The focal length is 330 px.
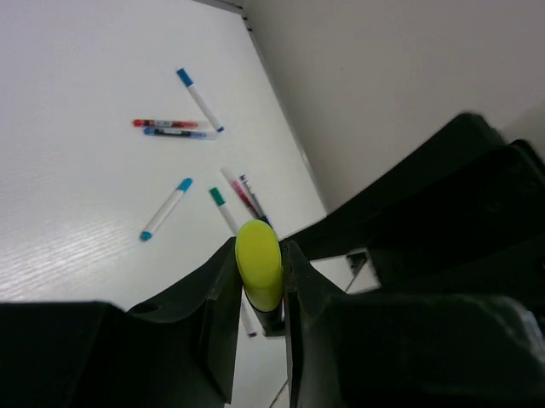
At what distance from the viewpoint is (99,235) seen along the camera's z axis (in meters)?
0.38

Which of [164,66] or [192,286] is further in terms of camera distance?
[164,66]

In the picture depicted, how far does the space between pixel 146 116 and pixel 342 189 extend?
0.56 metres

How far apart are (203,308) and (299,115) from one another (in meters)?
0.86

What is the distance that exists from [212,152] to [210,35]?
0.28m

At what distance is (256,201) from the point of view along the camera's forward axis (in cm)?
61.6

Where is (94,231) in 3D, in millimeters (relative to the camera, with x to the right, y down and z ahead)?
(-204, 31, 375)

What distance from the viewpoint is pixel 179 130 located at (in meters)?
0.51

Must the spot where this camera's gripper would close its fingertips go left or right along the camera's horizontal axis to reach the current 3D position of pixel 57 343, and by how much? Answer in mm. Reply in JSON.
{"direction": "left", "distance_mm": 16}

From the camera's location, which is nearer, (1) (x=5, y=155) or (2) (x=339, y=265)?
(1) (x=5, y=155)

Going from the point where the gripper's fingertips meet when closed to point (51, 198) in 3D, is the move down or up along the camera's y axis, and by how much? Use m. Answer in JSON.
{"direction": "up", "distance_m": 0.025}

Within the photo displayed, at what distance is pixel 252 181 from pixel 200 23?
1.093ft

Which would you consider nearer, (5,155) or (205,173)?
(5,155)

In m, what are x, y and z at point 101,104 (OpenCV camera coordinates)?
(-0.226, -0.129, 0.429)

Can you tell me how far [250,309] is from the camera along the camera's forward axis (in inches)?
20.55

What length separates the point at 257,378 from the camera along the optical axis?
0.49m

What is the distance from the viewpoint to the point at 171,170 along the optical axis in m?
0.49

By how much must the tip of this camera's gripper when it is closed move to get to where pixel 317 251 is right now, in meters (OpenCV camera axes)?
(0.029, 0.007, 0.030)

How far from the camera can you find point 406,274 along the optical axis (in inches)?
6.97

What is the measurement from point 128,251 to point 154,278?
47 millimetres

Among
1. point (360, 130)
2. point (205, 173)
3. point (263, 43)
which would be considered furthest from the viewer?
point (263, 43)

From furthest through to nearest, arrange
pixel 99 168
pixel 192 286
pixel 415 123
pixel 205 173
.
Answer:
pixel 415 123 > pixel 205 173 > pixel 99 168 > pixel 192 286

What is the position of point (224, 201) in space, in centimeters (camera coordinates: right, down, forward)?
(-8.4, -0.4, 54.7)

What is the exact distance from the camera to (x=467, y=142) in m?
0.14

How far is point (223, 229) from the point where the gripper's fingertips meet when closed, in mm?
393

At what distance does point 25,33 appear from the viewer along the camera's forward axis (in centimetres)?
38.0

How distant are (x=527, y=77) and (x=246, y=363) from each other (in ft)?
2.38
